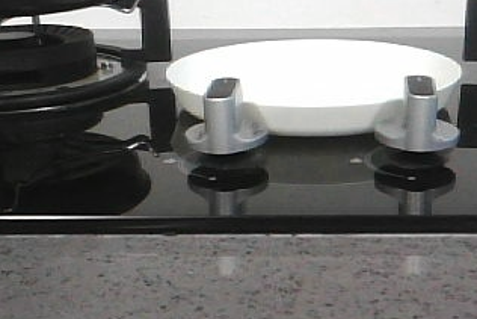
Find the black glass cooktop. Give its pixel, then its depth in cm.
(278, 132), 39.7 cm
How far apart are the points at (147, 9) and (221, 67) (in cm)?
6.6
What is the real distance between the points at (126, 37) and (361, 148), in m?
0.480
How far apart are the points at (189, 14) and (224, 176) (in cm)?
47.6
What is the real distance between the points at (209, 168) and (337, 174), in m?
0.075
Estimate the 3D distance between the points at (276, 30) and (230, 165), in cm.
46.3
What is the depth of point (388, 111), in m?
0.393
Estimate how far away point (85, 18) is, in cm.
79.2
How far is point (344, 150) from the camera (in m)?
0.400
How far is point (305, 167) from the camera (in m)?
0.399
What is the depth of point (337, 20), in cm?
78.3
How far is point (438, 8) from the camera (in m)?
0.775
